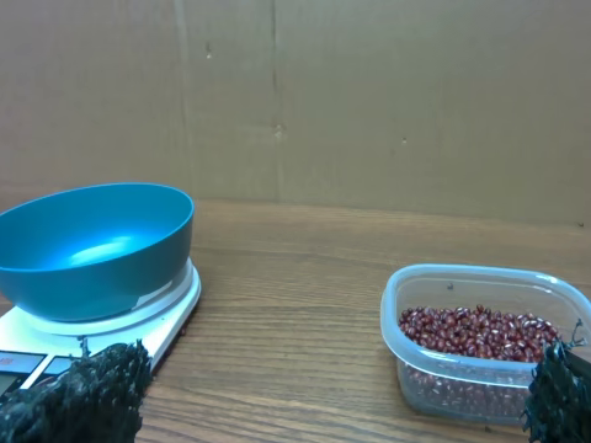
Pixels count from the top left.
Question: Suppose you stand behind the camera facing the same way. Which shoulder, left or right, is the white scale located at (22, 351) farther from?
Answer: Right.

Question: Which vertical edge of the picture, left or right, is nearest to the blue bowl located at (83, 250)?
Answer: Left.

